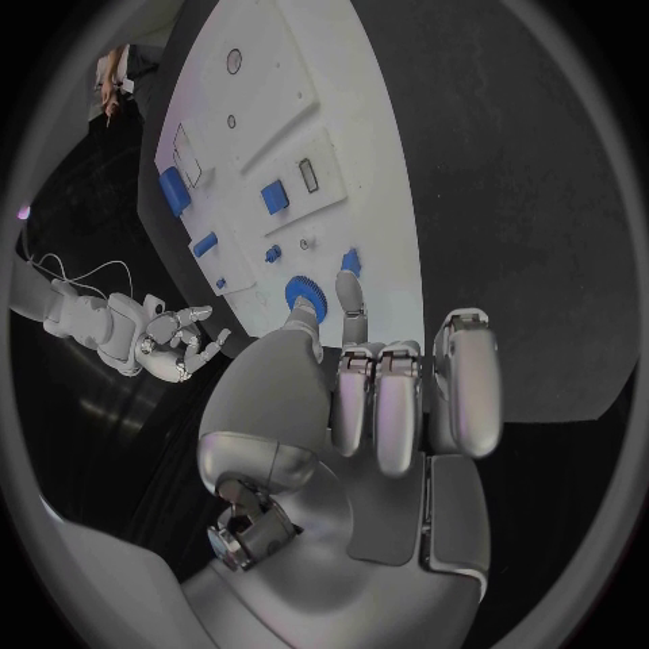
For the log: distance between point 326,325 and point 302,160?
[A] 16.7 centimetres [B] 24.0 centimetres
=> A
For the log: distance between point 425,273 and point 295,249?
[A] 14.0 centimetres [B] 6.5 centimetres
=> A
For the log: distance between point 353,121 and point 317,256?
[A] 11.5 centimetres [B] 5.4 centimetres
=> A
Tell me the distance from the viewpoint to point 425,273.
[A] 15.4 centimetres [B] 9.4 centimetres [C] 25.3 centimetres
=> A
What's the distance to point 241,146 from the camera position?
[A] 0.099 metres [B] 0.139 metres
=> B
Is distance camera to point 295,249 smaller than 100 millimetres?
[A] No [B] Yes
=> A
